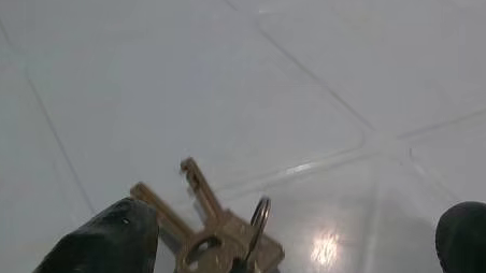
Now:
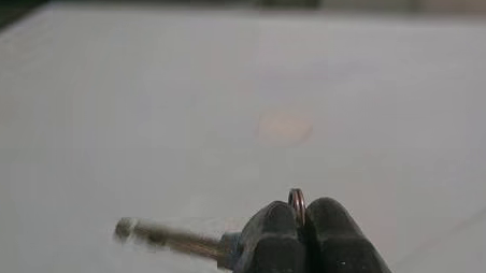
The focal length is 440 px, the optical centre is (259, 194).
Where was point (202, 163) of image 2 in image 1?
out of view
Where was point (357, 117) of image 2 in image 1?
out of view
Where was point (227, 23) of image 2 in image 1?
out of view
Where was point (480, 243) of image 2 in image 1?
out of view
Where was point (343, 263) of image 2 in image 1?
on the gripper
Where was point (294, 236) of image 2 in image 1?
on the gripper
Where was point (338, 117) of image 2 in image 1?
out of view
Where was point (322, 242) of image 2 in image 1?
on the gripper
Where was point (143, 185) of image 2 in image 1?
out of view
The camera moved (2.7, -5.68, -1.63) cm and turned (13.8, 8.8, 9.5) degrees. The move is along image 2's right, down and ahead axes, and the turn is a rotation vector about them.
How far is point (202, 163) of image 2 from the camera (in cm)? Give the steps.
Match in image 1: out of view, so can't triangulate
Depth ≈ 32.5 cm
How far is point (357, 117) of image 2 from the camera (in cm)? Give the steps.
Match in image 1: out of view, so can't triangulate
Depth ≈ 39.1 cm
